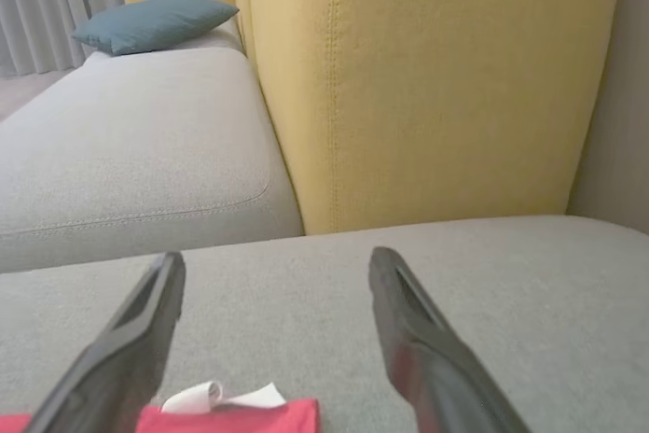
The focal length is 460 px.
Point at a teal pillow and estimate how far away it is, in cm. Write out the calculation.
Position in the image: (160, 21)
Edge pixels: (85, 43), (225, 3)
Size in the image = sqrt((225 - 85)**2 + (43 - 3)**2) = 146 px
Actual size ~ 51.2 cm
Distance = focal length * actual size / size in the image = 460 * 51.2 / 146 = 161.3 cm
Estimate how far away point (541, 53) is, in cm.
43.0
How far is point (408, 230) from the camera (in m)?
0.423
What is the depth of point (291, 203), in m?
0.609
